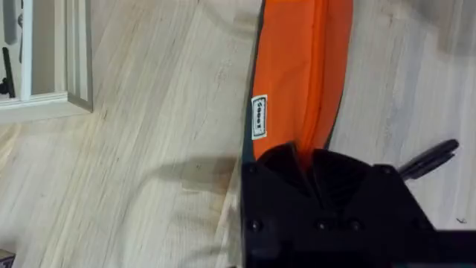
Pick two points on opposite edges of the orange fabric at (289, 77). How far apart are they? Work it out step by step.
Physical size ≈ 7.5 cm
Opposite edges: (255, 73), (343, 84)
Size in pixels = √((343 − 255)² + (84 − 73)²) = 89 px
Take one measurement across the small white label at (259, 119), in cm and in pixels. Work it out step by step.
Physical size ≈ 3.7 cm
Opposite edges: (259, 96), (259, 138)
Size in pixels = 138 − 96 = 42 px
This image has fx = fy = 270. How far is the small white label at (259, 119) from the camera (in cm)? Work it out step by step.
Depth = focal length × physical size / size in pixels = 270 × 3.7 / 42 = 23.8 cm
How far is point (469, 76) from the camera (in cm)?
28.3
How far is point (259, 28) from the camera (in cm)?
29.9
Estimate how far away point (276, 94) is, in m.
0.216
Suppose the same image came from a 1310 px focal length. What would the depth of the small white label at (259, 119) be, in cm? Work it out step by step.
Depth = focal length × physical size / size in pixels = 1310 × 3.7 / 42 = 115.4 cm
